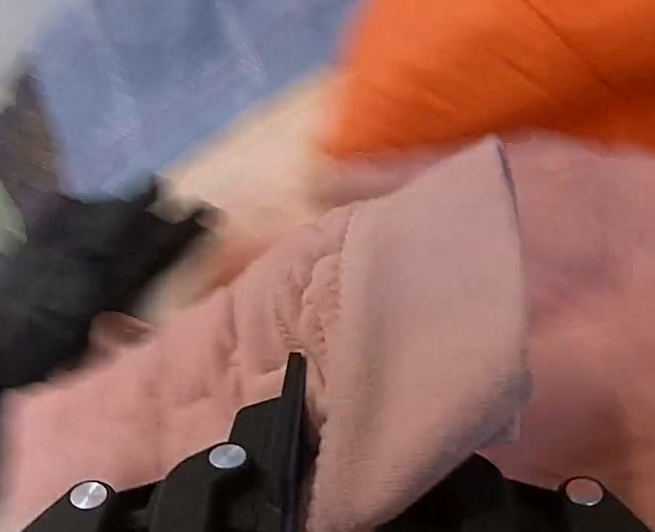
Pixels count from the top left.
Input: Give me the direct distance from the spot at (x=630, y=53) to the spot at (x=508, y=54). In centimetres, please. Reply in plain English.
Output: Straight-line distance, the spot at (x=630, y=53) to the spot at (x=508, y=54): 5.3 cm.
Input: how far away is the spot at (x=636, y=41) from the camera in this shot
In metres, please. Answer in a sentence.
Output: Measured from the camera, the spot at (x=636, y=41) is 0.141 m away.
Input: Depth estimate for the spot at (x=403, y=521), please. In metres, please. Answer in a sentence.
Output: Along the camera's viewing axis, the spot at (x=403, y=521) is 0.071 m out.
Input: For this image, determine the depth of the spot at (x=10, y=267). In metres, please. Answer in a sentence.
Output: The camera is separated from the spot at (x=10, y=267) by 0.472 m.
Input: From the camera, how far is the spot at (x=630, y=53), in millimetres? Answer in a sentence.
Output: From the lens, the spot at (x=630, y=53) is about 145 mm away.
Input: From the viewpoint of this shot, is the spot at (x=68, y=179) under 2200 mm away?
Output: Yes.
